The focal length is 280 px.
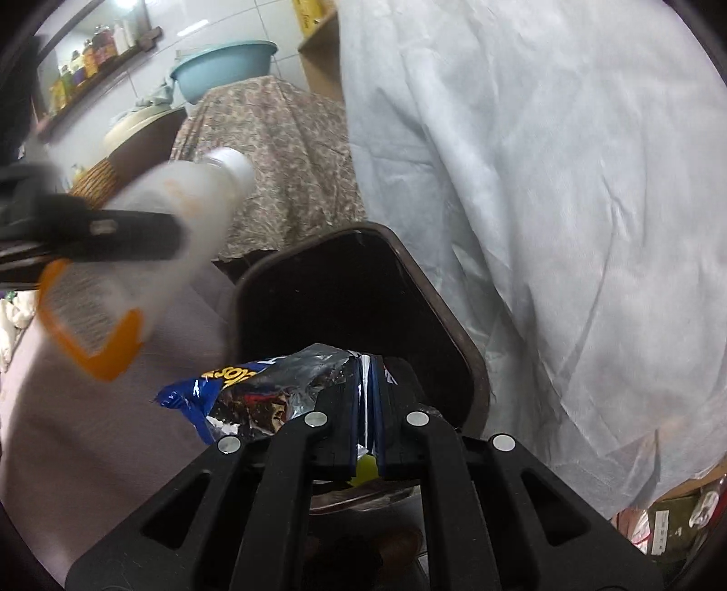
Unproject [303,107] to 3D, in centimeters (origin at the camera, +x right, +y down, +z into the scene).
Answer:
(-16.4, -49.9, 61.7)

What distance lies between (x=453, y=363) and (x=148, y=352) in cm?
25.2

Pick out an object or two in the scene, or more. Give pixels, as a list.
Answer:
- teal basin [222,68]

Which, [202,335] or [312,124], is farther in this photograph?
[312,124]

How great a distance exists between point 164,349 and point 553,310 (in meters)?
0.296

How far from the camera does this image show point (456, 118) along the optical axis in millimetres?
193

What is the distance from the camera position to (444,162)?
0.225 metres

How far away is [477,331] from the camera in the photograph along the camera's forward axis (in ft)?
1.217

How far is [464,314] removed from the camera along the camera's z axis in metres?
0.389

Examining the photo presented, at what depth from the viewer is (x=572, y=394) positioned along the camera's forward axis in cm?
13.8

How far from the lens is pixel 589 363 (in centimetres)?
12.3

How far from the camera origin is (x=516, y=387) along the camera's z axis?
0.975 feet

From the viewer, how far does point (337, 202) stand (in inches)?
31.49

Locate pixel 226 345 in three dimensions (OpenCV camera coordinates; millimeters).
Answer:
(-147, 56, 270)

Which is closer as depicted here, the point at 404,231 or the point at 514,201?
the point at 514,201

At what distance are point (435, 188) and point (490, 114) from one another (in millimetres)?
186

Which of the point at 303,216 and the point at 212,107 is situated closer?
the point at 212,107

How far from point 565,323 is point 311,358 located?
0.152 meters
